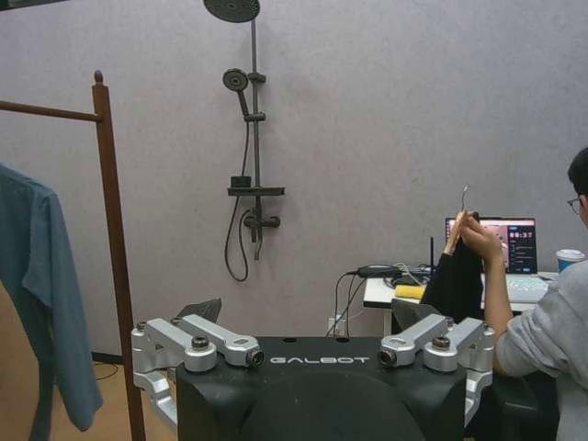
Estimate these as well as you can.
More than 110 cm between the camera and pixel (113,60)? yep
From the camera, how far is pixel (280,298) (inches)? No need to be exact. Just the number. 77
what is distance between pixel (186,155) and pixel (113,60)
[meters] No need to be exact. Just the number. 0.70
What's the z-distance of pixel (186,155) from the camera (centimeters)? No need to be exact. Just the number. 199
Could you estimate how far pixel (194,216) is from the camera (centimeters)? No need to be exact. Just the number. 203
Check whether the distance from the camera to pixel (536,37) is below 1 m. nope
